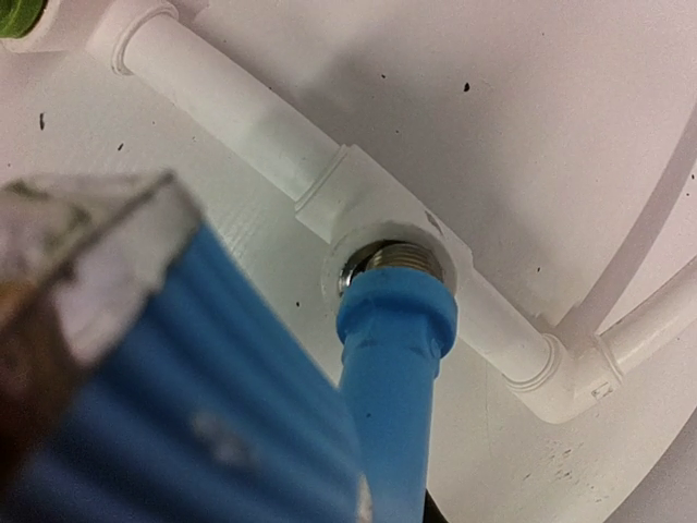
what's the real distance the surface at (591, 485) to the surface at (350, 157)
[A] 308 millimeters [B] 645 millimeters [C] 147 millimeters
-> A
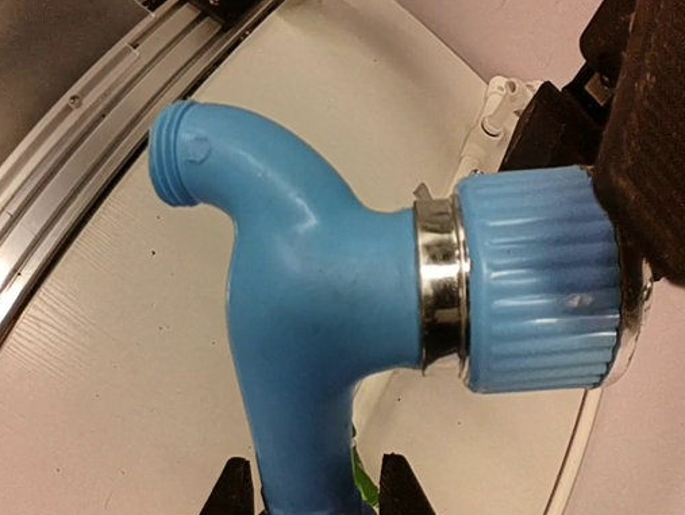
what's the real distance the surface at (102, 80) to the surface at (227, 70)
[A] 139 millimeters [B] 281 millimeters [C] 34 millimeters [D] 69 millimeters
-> A
